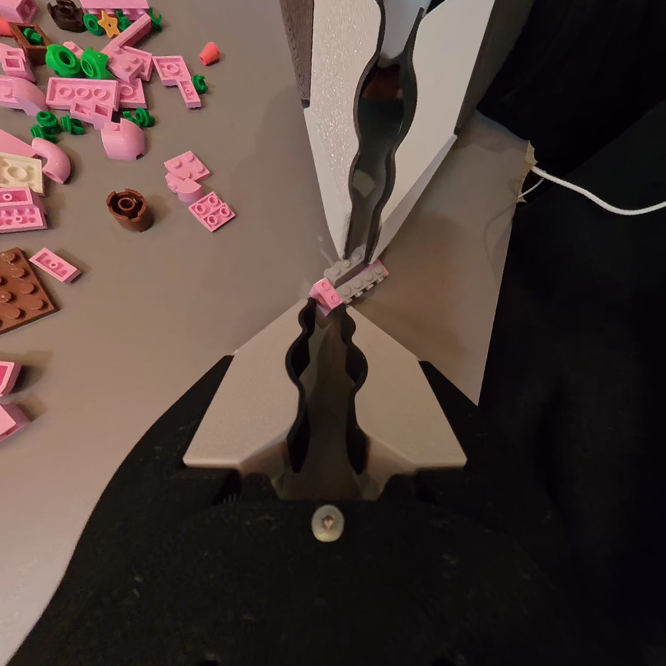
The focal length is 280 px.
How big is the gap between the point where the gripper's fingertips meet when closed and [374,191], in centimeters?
8.8

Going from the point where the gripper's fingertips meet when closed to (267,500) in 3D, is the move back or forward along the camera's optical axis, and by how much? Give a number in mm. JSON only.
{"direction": "back", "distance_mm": 96}

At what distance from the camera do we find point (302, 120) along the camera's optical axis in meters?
0.180

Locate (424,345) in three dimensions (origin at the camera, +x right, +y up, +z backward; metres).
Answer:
(0.055, -0.007, -0.167)

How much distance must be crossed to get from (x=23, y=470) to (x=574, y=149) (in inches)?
16.43

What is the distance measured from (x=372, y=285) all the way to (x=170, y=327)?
0.346ft

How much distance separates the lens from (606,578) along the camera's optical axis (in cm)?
11.7

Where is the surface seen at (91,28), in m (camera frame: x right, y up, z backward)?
(-0.132, 0.166, -0.152)

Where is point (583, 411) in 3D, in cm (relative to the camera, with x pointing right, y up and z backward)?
(12.6, -3.9, -14.0)

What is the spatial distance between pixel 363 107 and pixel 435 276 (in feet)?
0.431

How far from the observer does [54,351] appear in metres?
0.118

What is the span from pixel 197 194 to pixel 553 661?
0.613 ft

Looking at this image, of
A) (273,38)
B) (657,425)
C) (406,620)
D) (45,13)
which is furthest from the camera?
(273,38)

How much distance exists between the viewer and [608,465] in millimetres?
127

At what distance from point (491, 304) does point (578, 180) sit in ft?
0.334

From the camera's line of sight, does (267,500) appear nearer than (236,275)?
Yes

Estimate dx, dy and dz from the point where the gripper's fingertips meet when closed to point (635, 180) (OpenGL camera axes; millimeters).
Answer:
(169, 71, -4)

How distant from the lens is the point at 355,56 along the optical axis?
0.105 meters

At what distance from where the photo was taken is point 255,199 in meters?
0.159

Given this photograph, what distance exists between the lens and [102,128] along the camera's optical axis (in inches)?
5.64

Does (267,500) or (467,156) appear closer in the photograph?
(267,500)

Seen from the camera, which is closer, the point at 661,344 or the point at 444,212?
the point at 661,344

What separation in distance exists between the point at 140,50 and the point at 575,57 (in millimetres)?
282

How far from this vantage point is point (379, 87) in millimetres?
157

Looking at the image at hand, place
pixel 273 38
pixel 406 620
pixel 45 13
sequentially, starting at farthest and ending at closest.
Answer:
1. pixel 273 38
2. pixel 45 13
3. pixel 406 620

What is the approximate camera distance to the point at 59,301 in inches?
4.84

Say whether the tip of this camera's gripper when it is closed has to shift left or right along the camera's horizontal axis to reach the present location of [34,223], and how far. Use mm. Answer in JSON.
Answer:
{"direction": "left", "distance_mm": 131}
